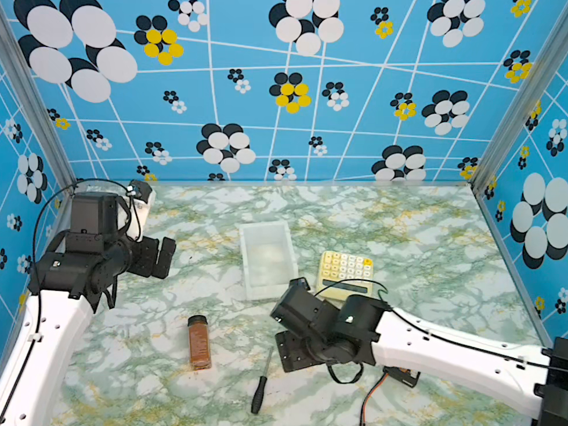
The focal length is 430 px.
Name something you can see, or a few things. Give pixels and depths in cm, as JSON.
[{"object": "brown spice bottle", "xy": [199, 330], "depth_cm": 91.0}]
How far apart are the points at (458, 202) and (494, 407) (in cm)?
54.5
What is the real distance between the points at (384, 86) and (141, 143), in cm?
64.9
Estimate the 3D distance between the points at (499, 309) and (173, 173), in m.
0.90
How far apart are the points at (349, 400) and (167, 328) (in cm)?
41.1
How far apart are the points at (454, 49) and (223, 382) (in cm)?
88.5
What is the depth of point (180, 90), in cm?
104.3
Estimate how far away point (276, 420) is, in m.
0.82
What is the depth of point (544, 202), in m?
1.00
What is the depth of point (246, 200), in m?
1.20
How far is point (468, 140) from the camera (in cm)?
114.2
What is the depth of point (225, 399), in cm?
84.8
